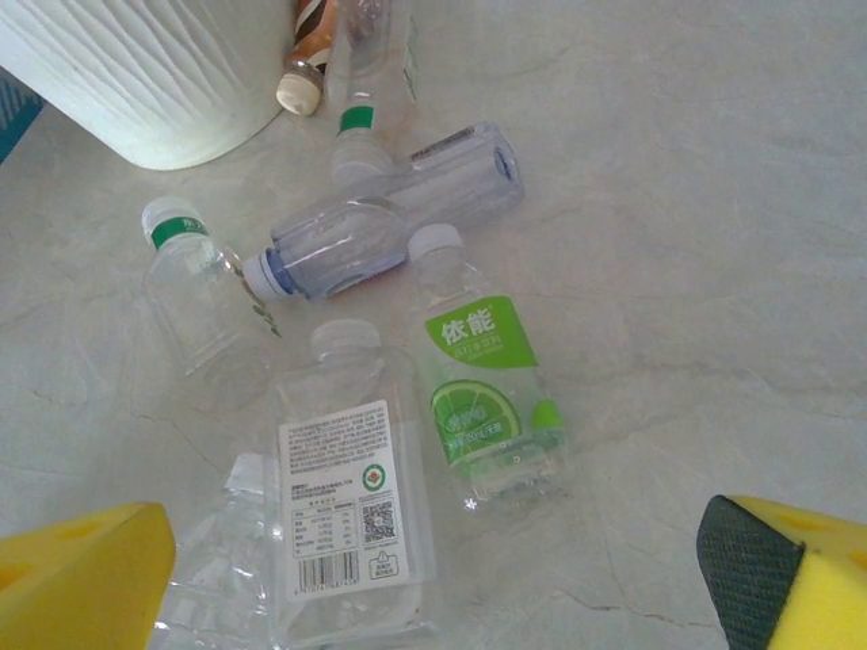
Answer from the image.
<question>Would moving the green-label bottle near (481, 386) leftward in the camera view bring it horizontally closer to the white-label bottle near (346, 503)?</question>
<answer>yes</answer>
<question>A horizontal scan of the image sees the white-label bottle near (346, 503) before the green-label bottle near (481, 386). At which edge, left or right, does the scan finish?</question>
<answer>right</answer>
